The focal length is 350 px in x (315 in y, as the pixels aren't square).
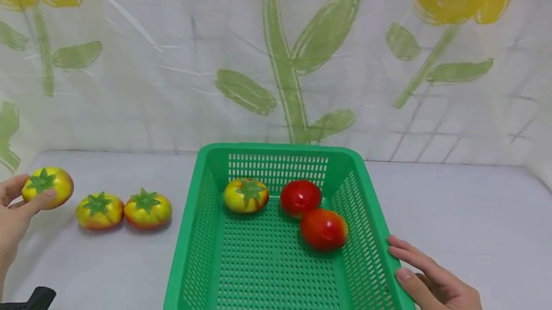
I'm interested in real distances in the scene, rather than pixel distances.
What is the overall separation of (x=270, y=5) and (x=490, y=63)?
347mm

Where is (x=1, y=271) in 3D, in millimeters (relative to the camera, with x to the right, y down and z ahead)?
(-334, 158, 373)

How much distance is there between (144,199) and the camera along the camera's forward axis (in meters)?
0.518

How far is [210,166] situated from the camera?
0.569 metres

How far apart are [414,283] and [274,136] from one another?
389 mm

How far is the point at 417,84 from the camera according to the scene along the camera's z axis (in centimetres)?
62.1

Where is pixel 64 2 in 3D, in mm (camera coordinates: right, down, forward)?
(-307, -247, 484)

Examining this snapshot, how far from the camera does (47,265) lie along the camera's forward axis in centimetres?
47.3

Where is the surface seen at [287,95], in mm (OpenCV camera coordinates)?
(17, -115, 624)

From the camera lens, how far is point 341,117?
65.9 centimetres

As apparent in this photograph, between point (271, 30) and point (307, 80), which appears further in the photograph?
point (307, 80)

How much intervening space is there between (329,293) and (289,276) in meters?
0.060

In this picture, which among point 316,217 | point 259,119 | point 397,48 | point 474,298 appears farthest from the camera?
point 259,119

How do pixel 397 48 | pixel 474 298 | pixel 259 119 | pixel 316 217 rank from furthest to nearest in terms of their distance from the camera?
pixel 259 119, pixel 397 48, pixel 316 217, pixel 474 298

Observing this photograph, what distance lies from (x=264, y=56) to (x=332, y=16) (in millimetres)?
117

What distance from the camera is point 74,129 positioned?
0.639 metres

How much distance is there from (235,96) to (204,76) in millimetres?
69

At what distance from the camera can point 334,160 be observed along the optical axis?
0.595 meters

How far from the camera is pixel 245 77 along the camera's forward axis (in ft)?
1.960

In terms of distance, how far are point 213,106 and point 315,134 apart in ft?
0.663

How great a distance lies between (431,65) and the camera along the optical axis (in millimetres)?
594

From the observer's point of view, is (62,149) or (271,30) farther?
(62,149)

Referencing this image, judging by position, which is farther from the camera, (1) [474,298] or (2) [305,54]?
(2) [305,54]
